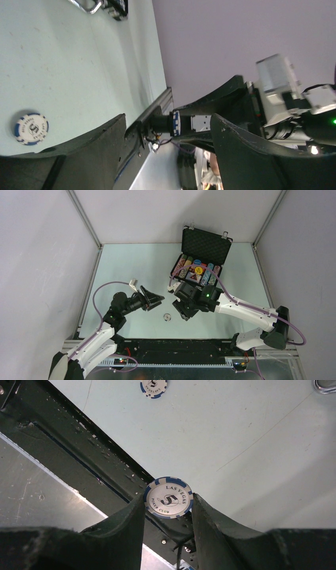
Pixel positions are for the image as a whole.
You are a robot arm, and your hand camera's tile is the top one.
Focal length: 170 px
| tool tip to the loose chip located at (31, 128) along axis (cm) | 2.6 |
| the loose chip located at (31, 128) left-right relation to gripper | left |
